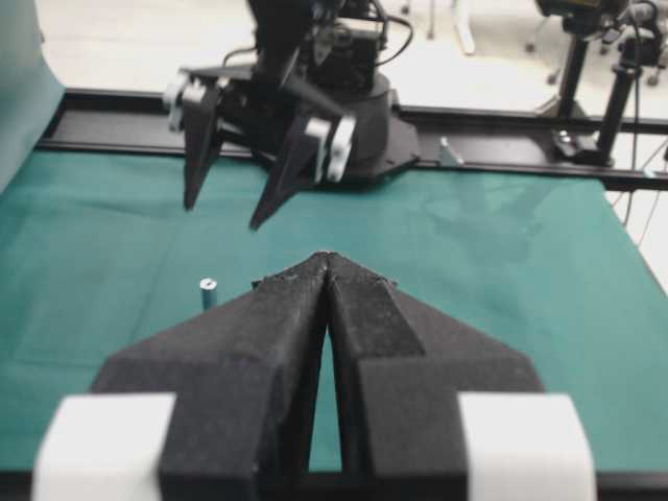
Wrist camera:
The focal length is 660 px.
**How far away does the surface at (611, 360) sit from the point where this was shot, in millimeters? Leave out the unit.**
549

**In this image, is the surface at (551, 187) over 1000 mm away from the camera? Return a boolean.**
false

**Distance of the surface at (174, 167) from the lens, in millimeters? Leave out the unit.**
775

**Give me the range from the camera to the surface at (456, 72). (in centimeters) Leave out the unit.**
313.1

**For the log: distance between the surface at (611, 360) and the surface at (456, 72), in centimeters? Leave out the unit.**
276.7

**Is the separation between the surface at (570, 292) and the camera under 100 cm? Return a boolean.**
true

